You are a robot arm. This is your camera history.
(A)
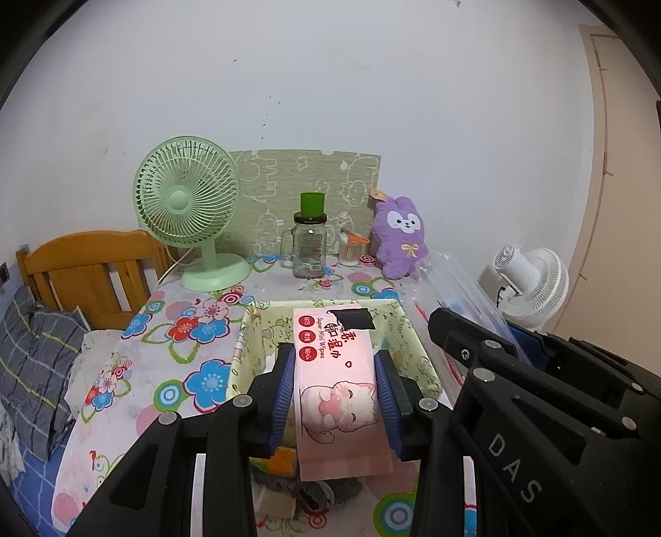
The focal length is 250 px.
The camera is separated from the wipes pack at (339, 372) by 11.2 centimetres.
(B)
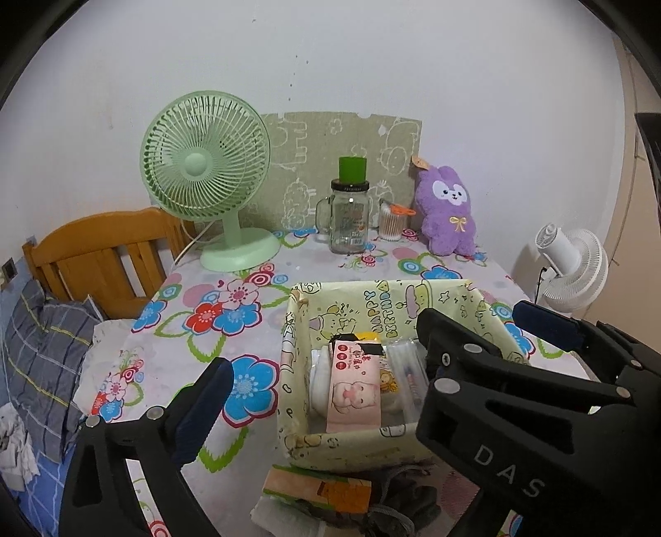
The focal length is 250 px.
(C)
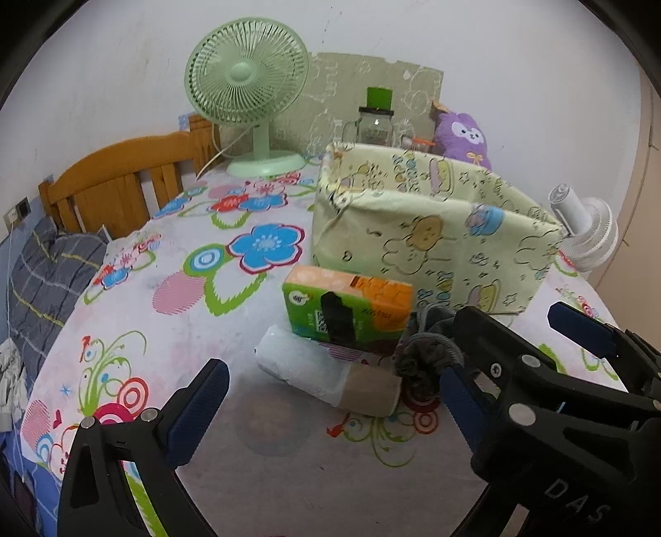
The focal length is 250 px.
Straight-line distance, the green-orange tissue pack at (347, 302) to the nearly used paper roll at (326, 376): 4.4 centimetres.
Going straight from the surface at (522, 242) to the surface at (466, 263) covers 4.9 centimetres.
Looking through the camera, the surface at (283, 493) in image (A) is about 17.7 centimetres away.
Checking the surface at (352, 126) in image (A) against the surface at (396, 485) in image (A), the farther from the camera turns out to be the surface at (352, 126) in image (A).
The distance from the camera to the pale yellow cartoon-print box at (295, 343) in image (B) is 19.1 centimetres.
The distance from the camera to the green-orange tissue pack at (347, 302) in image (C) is 13.4 centimetres.
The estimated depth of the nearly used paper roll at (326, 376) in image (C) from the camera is 13.8 centimetres.
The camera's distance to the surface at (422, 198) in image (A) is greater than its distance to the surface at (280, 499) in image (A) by 49.0 centimetres.
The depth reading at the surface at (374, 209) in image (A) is 66.2 centimetres.
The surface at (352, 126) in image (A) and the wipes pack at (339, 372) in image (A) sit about 61.8 centimetres from each other.
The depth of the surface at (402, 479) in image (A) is 20.6 centimetres.
